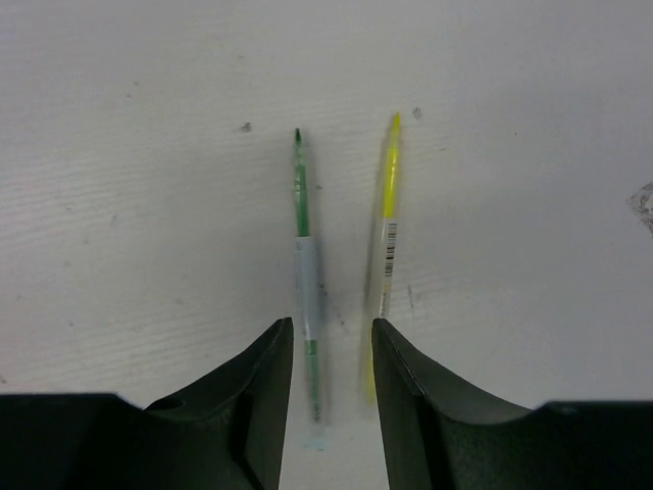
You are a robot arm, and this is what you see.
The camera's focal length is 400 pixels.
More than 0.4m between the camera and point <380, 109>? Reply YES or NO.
NO
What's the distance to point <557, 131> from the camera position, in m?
Roughly 0.19m from the viewpoint.
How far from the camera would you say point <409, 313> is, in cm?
The depth is 19cm.
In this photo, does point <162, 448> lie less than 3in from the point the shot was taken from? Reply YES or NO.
YES
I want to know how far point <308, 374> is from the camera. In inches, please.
It's 8in away.
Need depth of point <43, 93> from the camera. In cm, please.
The camera is 16cm from point <43, 93>.
